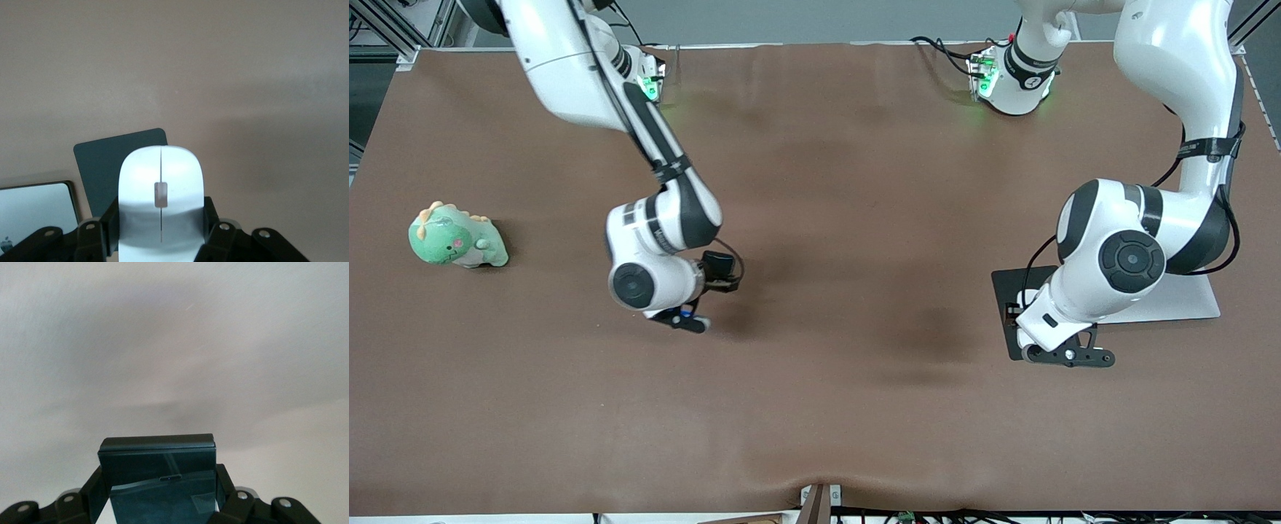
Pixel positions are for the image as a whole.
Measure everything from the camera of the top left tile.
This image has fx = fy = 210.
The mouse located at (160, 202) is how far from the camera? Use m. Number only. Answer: 0.136
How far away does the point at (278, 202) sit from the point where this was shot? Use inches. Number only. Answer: 13.3
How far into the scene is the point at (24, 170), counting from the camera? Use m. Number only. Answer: 0.379
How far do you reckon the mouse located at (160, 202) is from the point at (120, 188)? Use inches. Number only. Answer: 1.1
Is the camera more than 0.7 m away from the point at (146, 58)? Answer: nope
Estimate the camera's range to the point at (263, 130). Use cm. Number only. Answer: 32.3
